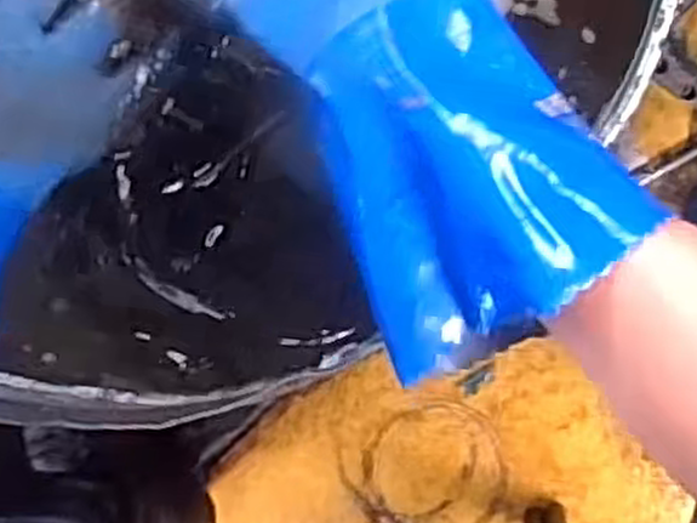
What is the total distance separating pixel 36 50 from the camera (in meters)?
0.42

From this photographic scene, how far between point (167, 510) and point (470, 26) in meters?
0.55

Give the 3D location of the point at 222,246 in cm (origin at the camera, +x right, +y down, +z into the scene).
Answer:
(-6.3, -1.0, 50.6)

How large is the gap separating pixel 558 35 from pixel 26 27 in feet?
0.83

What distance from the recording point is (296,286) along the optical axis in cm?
51.3

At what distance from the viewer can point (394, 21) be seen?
1.025ft

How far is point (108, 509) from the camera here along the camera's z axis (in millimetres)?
728

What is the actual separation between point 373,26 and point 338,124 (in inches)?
1.45

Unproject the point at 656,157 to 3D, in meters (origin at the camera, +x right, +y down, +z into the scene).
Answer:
(0.269, -0.091, 0.777)

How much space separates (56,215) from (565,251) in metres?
0.31

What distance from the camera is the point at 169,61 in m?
0.45

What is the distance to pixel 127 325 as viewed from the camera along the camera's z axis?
0.51m

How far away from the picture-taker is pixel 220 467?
0.85 metres

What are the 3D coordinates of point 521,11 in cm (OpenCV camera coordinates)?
(9.0, -13.0, 46.5)

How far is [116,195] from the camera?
20.01 inches

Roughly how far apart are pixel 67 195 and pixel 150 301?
0.230 ft

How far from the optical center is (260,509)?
0.85 metres
